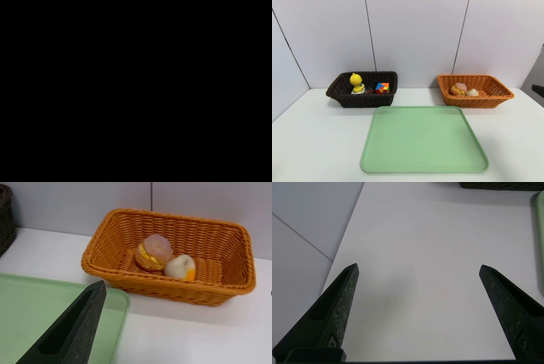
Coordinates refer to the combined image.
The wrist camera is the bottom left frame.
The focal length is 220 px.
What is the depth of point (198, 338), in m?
0.384
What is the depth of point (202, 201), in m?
0.443
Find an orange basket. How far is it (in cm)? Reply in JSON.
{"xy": [171, 287], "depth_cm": 34.8}
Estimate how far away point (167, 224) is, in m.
0.470
